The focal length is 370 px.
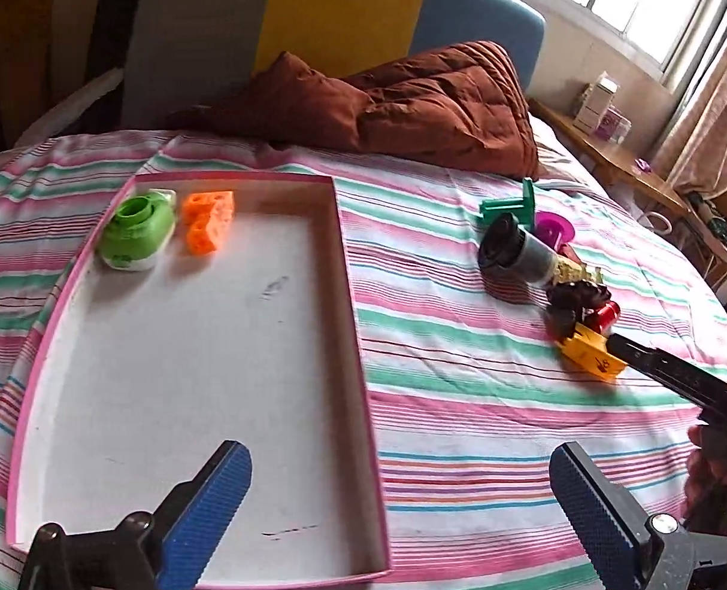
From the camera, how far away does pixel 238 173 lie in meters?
0.298

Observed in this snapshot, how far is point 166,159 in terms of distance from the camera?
1.144ft

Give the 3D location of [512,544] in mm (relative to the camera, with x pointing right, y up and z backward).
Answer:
(82, -138, -158)

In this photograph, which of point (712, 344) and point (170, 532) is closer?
point (170, 532)

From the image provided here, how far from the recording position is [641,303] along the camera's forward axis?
1.276ft

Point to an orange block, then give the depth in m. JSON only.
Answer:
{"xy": [209, 219], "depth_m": 0.252}

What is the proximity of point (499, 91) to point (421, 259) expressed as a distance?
41.4 cm

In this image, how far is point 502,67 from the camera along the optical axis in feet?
1.820

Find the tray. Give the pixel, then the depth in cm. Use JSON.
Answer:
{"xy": [357, 397], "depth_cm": 18.5}

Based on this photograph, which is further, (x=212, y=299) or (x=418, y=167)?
(x=418, y=167)

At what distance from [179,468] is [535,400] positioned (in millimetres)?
237

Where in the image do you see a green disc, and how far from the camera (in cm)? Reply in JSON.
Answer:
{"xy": [138, 227], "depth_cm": 21.9}

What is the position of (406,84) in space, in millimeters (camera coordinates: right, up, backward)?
(61, 348, -529)

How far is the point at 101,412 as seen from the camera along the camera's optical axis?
0.164 m

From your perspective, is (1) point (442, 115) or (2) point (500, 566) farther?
(1) point (442, 115)

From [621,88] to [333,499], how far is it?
5.782 ft

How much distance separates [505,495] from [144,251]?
0.281 metres

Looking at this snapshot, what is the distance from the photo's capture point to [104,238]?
0.212 metres

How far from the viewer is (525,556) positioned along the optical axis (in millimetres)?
152

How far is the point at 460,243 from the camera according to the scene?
35.6 centimetres
